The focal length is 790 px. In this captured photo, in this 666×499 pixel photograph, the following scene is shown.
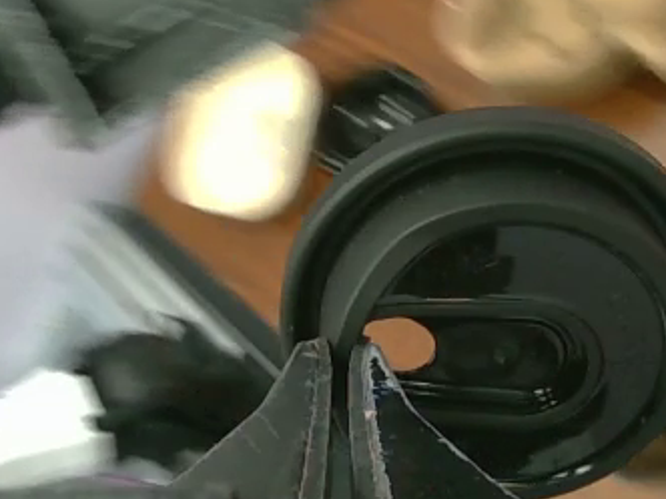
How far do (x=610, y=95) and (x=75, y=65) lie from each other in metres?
0.364

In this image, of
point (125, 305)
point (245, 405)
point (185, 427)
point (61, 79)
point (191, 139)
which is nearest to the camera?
point (61, 79)

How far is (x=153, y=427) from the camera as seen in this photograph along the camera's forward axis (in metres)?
0.536

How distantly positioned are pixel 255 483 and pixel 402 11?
1.896 ft

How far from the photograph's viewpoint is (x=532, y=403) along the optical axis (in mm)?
163

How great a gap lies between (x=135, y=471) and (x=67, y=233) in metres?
0.343

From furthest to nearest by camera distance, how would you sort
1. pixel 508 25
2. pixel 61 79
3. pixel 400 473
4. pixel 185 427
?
pixel 185 427, pixel 508 25, pixel 61 79, pixel 400 473

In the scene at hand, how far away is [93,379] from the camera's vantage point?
1.740 feet

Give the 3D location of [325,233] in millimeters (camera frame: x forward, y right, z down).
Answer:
(147, -1, -3)

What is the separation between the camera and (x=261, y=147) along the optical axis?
68.2cm

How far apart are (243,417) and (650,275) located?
0.504m

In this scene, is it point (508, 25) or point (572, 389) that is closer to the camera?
point (572, 389)

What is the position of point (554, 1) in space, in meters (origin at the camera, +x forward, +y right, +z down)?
(0.496, 0.140, -0.157)

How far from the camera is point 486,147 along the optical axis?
0.140 metres

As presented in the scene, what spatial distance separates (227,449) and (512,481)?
0.313 feet

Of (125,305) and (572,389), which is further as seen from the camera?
(125,305)

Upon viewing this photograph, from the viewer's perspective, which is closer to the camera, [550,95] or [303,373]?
[303,373]

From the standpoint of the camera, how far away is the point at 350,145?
0.557 meters

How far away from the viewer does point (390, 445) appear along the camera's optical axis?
93 millimetres

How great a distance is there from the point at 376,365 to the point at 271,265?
533 millimetres

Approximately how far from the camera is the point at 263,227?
2.196ft

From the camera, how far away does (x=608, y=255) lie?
0.464 ft

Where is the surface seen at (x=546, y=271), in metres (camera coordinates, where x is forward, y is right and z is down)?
(0.145, 0.040, 0.004)
